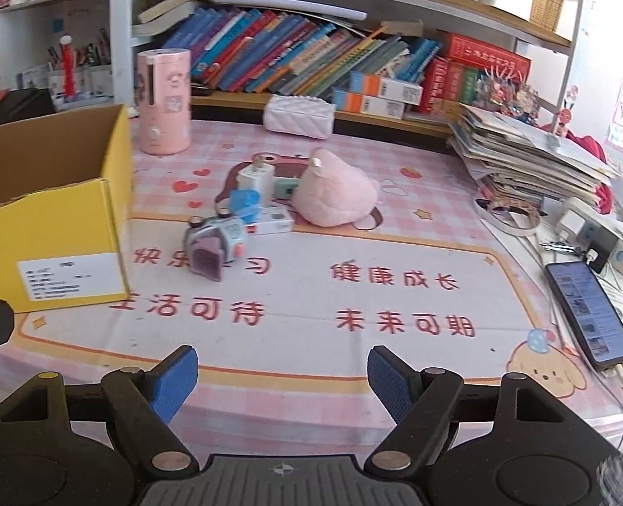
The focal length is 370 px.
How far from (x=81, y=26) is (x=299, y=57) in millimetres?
687

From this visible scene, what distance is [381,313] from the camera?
1.084 feet

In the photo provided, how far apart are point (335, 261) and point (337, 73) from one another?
20.04 inches

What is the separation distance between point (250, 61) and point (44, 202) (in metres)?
0.617

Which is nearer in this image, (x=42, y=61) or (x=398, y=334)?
(x=398, y=334)

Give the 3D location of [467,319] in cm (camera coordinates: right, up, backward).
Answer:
(15.3, -6.3, -33.9)

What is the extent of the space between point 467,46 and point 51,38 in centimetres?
113.0

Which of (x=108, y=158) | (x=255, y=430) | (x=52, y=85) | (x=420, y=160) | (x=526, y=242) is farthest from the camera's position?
(x=52, y=85)

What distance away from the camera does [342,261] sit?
38.4 cm

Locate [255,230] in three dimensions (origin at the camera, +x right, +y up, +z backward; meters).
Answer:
(-0.059, 0.024, -0.395)

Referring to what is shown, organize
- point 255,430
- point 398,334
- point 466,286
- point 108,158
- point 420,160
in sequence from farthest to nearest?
point 420,160, point 466,286, point 398,334, point 108,158, point 255,430

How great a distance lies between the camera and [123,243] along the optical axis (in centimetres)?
29.3

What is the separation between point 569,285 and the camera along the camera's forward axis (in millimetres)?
379

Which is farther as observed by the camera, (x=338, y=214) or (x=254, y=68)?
(x=254, y=68)

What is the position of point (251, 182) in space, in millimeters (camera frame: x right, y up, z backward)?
(-65, 77, -403)

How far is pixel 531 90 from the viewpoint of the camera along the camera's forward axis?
690 millimetres

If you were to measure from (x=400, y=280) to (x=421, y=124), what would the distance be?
18.91 inches

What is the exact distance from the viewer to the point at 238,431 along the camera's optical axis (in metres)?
0.223

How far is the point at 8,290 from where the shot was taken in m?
0.238

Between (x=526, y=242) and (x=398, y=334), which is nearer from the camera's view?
(x=398, y=334)

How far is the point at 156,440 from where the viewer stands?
0.058 metres

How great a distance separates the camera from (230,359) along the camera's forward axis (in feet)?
0.883

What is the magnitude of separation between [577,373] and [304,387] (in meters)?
0.280
